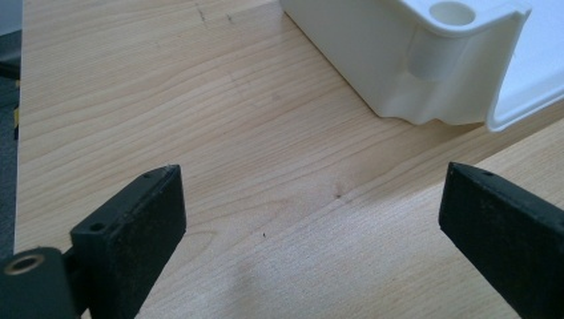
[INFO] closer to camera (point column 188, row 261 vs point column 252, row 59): point column 188, row 261
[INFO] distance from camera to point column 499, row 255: 2.9 inches
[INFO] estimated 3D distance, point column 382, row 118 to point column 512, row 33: 3.1 inches
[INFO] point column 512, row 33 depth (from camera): 4.2 inches
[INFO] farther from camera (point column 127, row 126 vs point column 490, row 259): point column 127, row 126
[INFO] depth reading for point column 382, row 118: 7.0 inches
